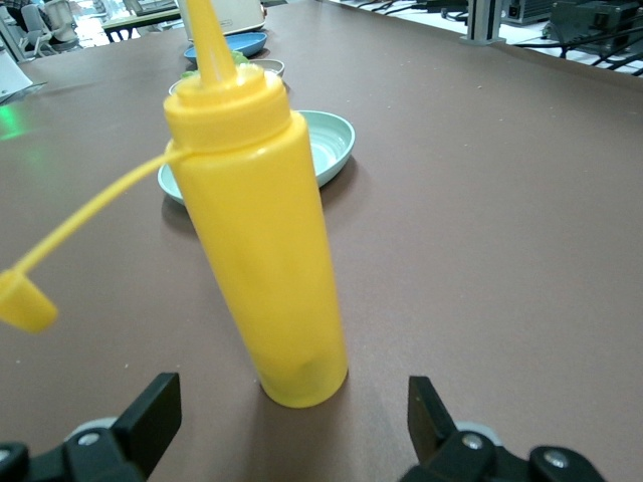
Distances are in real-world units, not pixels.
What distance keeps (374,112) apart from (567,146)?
0.224 m

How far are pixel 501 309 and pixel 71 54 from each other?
1.691 m

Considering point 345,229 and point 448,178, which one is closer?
point 345,229

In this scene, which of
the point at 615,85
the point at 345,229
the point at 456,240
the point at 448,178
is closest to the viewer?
the point at 456,240

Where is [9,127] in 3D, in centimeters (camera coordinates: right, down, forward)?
(-58.9, -21.7, 72.2)

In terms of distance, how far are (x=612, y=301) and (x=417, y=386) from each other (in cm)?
15.1

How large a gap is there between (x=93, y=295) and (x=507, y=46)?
0.683m

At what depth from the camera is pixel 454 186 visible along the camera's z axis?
330mm

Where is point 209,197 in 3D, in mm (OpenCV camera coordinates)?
(-34, -14, 116)

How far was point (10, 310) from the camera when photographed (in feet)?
0.254

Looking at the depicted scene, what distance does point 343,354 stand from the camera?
0.617 ft

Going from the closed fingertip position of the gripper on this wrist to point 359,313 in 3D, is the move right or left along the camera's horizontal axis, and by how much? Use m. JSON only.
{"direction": "right", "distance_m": 0.032}

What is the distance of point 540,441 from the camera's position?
0.164 meters

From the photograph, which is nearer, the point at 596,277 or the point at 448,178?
the point at 596,277

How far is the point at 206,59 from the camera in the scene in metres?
0.106

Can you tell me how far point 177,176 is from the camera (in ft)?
0.388

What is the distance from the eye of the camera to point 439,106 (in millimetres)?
474

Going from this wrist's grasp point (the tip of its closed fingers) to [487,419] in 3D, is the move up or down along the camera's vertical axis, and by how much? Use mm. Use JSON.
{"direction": "down", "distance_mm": 21}

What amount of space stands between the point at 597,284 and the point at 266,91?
8.69 inches

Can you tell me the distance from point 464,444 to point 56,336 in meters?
0.271

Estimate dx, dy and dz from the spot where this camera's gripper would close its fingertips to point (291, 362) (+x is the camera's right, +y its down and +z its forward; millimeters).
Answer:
(-3, -8, 3)

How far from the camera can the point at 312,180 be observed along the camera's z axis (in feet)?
0.427

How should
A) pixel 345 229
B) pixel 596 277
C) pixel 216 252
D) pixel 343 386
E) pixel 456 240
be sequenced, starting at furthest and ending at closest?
pixel 345 229, pixel 456 240, pixel 596 277, pixel 343 386, pixel 216 252

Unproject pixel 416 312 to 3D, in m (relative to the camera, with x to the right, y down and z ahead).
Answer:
(0.055, 0.041, 0.230)

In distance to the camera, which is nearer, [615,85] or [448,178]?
[448,178]

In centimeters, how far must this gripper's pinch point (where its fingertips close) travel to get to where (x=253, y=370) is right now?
6.0

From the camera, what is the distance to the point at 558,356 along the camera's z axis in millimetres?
194
